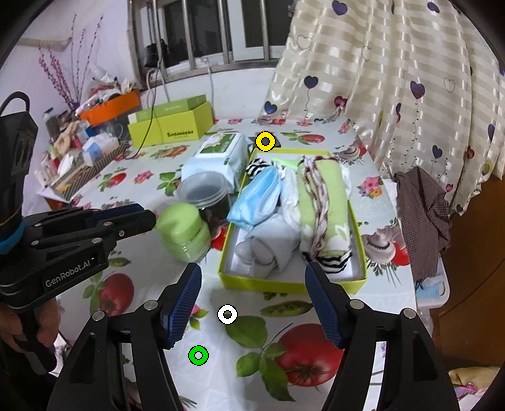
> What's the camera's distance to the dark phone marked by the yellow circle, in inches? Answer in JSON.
{"estimate_in": 18.4}
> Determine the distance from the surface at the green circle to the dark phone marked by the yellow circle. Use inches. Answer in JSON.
{"estimate_in": 18.1}
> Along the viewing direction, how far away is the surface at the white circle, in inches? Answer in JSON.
{"estimate_in": 7.2}
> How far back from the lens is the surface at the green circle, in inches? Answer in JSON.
{"estimate_in": 5.9}
